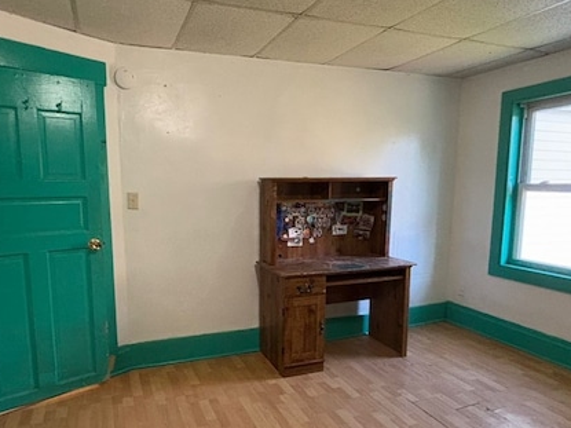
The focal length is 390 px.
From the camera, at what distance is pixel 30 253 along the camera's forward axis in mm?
2114

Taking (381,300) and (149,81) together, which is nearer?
(149,81)

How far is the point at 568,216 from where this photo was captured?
319 centimetres

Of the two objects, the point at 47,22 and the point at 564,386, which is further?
the point at 564,386

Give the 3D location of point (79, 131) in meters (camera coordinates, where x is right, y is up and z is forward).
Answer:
(-1.27, 0.50, 2.30)

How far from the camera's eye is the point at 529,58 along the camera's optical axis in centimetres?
332

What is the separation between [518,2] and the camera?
224 centimetres

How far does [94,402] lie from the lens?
225 centimetres

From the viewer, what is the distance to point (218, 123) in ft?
9.56

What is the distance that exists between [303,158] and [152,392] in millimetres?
2078

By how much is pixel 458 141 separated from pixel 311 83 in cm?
164

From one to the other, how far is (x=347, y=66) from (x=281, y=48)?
74 centimetres

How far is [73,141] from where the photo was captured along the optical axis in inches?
89.4

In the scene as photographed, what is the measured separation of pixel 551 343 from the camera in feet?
10.4

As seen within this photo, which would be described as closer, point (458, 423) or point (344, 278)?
point (458, 423)

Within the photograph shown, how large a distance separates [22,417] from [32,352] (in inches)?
14.4

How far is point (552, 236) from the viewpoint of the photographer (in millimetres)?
3312

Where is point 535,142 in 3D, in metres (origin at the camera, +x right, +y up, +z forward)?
(2.00, 0.56, 3.46)

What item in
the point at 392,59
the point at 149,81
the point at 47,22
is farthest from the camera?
the point at 392,59

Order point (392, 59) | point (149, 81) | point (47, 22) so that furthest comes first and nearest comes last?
1. point (392, 59)
2. point (149, 81)
3. point (47, 22)

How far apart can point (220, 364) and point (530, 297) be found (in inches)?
99.9

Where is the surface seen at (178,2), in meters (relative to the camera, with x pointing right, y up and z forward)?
(-0.57, 1.09, 2.04)

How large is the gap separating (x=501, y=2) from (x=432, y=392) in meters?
2.29
